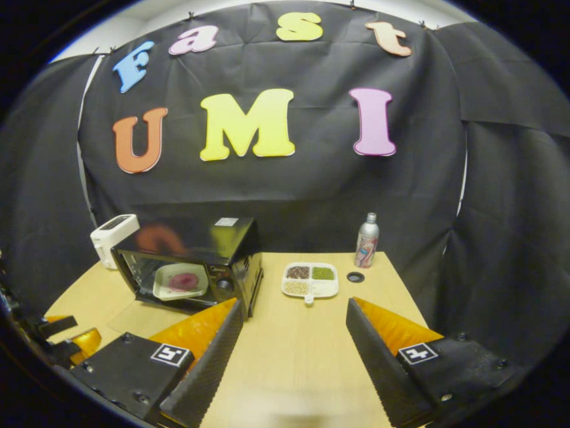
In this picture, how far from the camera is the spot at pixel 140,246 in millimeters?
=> 417 millimetres, roughly.
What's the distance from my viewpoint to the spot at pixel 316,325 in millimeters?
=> Around 407 millimetres.
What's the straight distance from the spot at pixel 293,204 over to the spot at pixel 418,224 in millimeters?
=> 527 millimetres or so.
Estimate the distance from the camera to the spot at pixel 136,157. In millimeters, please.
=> About 716 millimetres from the camera.
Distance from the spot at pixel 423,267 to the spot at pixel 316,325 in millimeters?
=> About 709 millimetres.
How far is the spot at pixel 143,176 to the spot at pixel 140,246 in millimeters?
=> They're about 504 millimetres apart.
